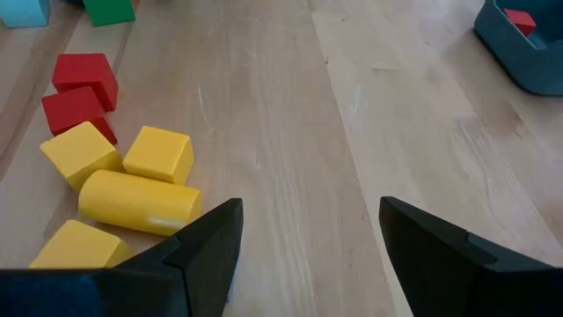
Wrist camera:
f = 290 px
Of the two objects the yellow cylinder and the red cube seen at [83, 70], the closer one to the fingertips is the yellow cylinder.
In image coordinates, the yellow cube seen at [159, 158] lies on the following side of the gripper: left.
The red cube seen at [83, 70] is the target; the vertical direction the yellow cube seen at [159, 158] needs to travel in the image is up.
